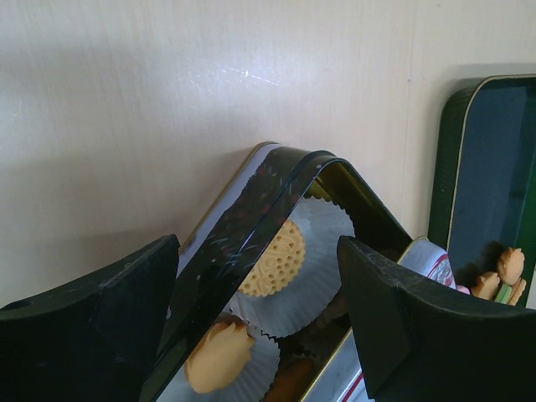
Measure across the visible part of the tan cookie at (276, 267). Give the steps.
Physical size ≈ 4.3 cm
Edge pixels: (257, 296), (301, 233)
Apparent size = √((301 − 257)² + (296 − 233)²) = 77 px
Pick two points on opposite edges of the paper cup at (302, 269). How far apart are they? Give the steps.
Physical size ≈ 8.1 cm
Edge pixels: (261, 328), (343, 211)
Apparent size = √((343 − 261)² + (328 − 211)²) = 143 px
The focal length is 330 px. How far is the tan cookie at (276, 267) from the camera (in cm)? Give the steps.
Distance from the camera = focal length × physical size ÷ apparent size = 330 × 4.3 ÷ 77 = 18.4 cm
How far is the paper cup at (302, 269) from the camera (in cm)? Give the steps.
Distance from the camera = focal length × physical size ÷ apparent size = 330 × 8.1 ÷ 143 = 18.7 cm
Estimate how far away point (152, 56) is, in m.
0.14
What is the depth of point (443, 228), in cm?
26.4
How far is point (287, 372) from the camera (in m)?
0.19
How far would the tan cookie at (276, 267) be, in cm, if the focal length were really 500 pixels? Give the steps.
Distance from the camera = focal length × physical size ÷ apparent size = 500 × 4.3 ÷ 77 = 27.9 cm
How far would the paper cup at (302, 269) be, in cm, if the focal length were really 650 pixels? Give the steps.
Distance from the camera = focal length × physical size ÷ apparent size = 650 × 8.1 ÷ 143 = 36.8 cm
